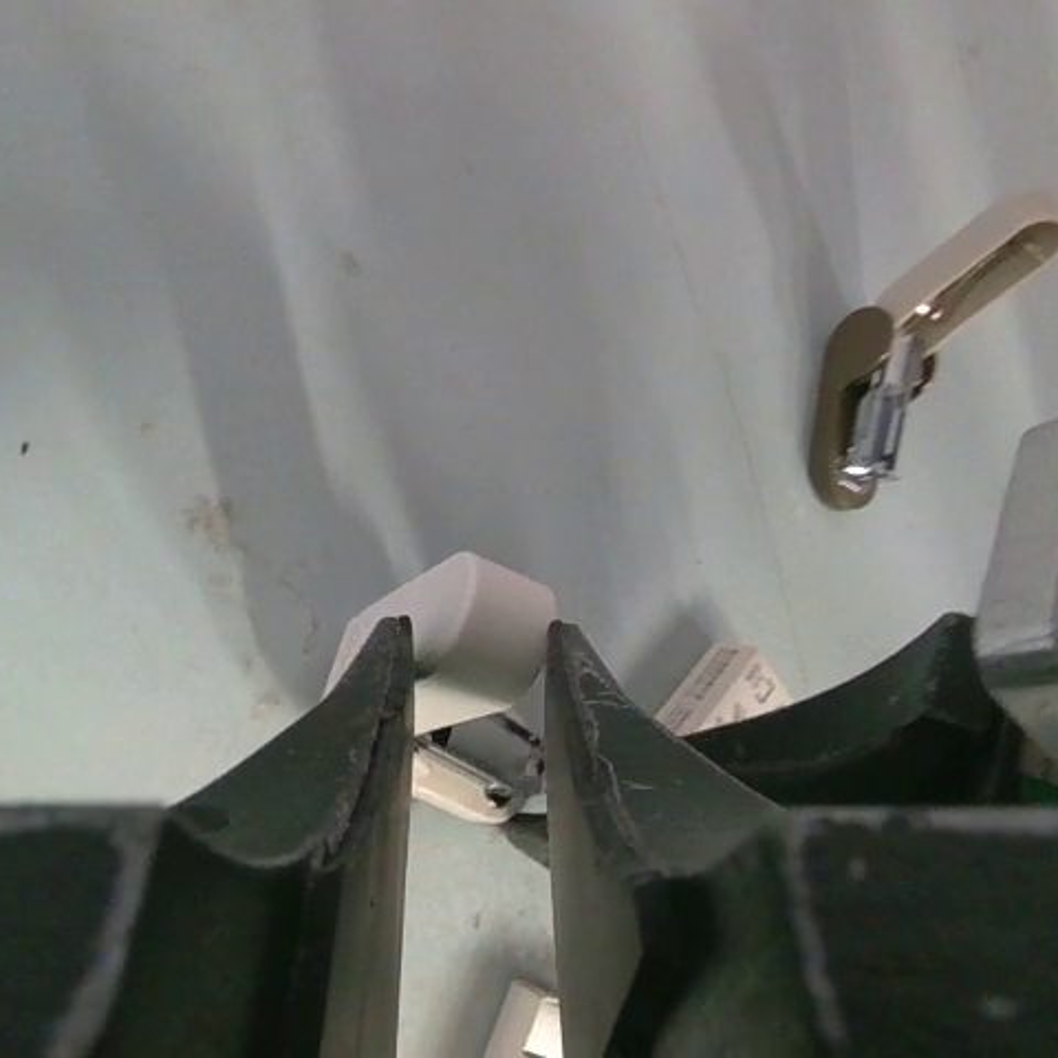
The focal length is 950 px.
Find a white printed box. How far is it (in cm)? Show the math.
Position in the image: (724, 688)
Opposite edges: (669, 700), (773, 671)
Size in pixels = sqrt((773 - 669)^2 + (700 - 671)^2) = 108 px
Physical size ≈ 3.1 cm
Depth = focal length * physical size / size in pixels = 950 * 3.1 / 108 = 27.3 cm
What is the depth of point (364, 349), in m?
0.226
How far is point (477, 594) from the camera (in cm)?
14.8
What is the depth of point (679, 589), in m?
0.276
